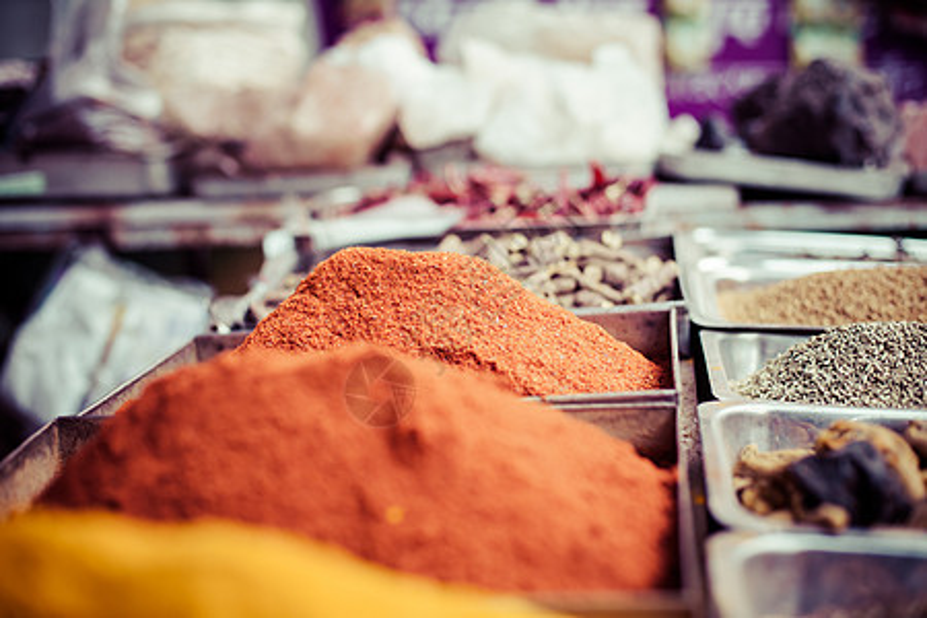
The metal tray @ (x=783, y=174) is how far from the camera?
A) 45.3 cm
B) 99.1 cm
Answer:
B
